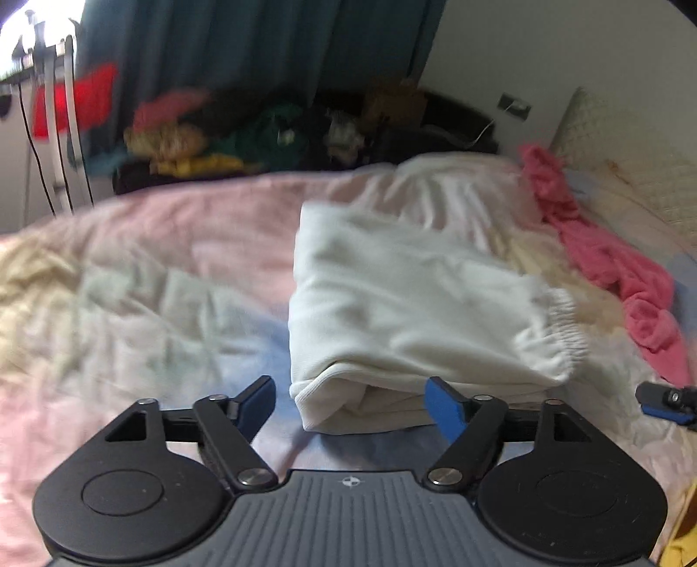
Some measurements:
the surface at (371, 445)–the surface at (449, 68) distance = 1.864 m.
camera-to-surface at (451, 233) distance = 0.507 m.
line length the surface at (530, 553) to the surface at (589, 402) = 0.444 m.
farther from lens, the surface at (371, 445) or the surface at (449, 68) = The surface at (449, 68).
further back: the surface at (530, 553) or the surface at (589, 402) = The surface at (589, 402).
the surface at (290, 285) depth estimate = 0.362 m.
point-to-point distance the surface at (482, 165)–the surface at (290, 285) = 0.557 m.
